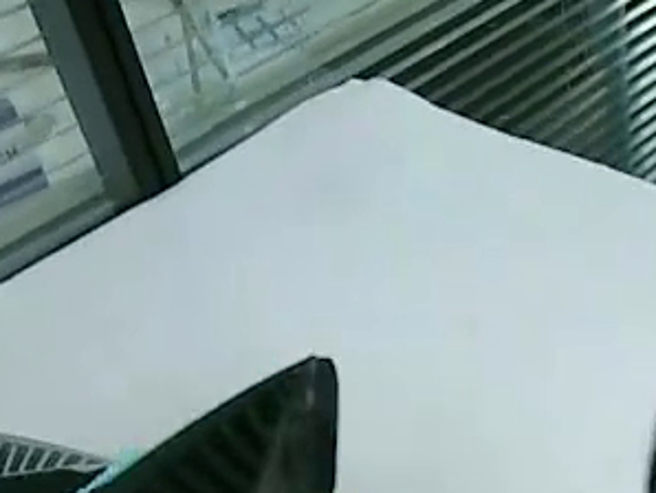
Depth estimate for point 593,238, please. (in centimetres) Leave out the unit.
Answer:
57.6
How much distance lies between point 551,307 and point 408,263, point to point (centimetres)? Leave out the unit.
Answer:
9.6
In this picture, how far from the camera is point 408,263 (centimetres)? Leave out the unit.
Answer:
59.4
